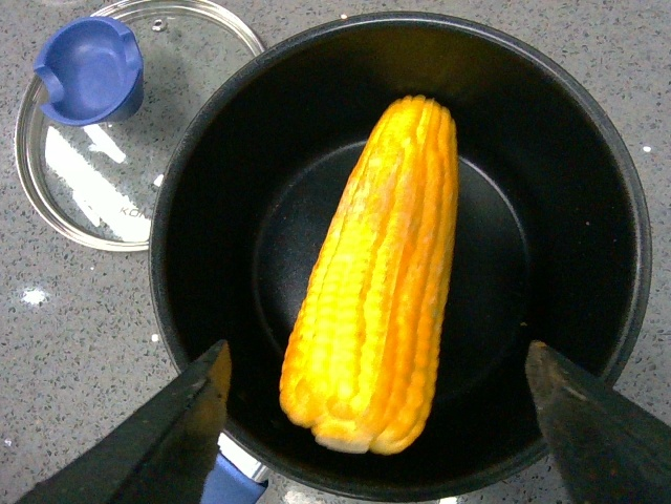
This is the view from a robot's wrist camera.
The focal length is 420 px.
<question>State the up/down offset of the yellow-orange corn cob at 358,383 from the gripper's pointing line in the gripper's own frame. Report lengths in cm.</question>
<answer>Down: 3.9 cm.</answer>
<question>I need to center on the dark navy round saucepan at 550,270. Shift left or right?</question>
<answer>Right.</answer>
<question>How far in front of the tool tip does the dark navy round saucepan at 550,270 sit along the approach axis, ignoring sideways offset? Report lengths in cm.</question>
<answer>Approximately 9.1 cm.</answer>
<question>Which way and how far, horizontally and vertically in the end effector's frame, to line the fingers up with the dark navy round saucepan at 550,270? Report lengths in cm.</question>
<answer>Right: 9.3 cm, down: 3.4 cm.</answer>
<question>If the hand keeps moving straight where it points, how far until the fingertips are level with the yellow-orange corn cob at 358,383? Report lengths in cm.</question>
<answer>Approximately 2.6 cm.</answer>
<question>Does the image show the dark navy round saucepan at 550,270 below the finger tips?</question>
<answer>No.</answer>
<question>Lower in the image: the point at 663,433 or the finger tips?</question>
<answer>The point at 663,433.</answer>
